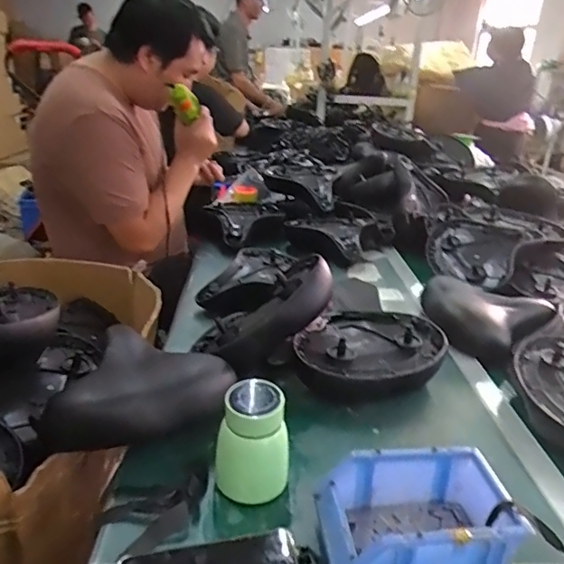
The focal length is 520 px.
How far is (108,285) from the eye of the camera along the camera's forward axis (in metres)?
1.14

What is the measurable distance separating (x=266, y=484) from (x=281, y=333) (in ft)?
0.88

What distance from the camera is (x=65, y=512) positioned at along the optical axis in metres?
0.77

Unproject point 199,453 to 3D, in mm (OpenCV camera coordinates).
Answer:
(-104, 216, 653)

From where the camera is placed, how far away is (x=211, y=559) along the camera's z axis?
0.48 m

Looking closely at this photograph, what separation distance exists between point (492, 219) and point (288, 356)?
0.82m

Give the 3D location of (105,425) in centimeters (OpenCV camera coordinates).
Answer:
(-20.9, 17.0, 61.2)

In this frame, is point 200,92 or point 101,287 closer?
point 101,287

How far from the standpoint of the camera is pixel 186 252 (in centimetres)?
154.5

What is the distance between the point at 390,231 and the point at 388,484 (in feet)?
3.31

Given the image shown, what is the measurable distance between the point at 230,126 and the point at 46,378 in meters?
2.03

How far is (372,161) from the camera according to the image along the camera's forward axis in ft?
6.07

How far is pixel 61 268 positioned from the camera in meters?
1.11

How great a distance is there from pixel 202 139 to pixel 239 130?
1.43 m

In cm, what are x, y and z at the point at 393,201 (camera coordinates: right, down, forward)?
(36.3, -26.3, 168.1)

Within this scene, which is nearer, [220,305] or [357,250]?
[220,305]

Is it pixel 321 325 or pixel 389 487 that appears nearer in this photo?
pixel 389 487

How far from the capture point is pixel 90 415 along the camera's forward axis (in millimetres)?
605

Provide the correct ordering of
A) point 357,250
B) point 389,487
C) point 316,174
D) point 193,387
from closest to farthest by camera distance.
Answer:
point 389,487 < point 193,387 < point 357,250 < point 316,174

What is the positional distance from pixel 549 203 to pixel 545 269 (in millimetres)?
552

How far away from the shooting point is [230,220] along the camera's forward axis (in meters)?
1.48

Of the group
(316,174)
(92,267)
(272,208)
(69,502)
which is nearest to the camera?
(69,502)

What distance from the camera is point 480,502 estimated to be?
57.2 centimetres
